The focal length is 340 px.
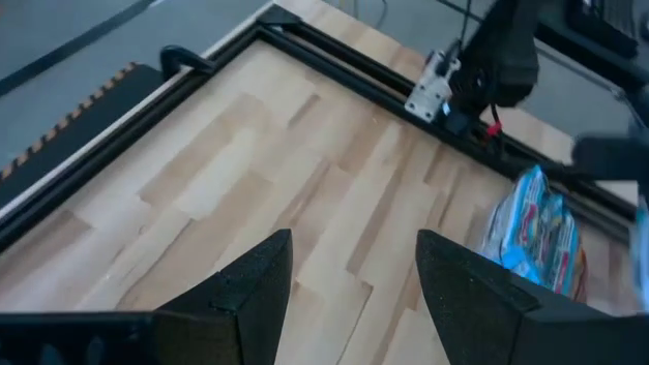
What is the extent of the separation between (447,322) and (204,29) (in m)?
1.986

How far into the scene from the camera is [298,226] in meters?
0.427

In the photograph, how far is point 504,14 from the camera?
1.376 ft

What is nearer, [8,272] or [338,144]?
[8,272]

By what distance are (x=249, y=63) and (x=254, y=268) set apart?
0.529 meters

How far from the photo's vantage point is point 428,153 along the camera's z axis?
534 mm

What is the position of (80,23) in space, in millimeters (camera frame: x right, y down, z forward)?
(-1174, -766, 1600)

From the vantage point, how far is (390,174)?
0.499m

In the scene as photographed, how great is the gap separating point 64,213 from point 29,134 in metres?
1.247

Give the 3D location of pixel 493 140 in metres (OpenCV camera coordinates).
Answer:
(0.275, -0.069, 0.544)

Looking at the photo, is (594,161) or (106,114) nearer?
(594,161)

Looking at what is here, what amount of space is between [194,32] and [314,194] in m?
1.638

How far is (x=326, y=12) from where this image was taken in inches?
25.51

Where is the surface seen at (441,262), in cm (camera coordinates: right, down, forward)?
(3.0, 2.1, 8.6)

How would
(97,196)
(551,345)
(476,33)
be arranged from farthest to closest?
(476,33) > (97,196) > (551,345)

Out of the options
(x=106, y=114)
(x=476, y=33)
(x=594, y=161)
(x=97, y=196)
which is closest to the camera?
(x=594, y=161)

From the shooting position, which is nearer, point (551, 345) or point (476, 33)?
point (551, 345)

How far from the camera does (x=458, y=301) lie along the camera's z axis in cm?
7.8

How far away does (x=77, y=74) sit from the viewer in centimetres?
145.2

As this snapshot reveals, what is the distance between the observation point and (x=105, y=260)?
360 mm

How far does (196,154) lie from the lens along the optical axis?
44.6cm

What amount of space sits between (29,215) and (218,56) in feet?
1.057

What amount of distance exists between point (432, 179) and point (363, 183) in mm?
112
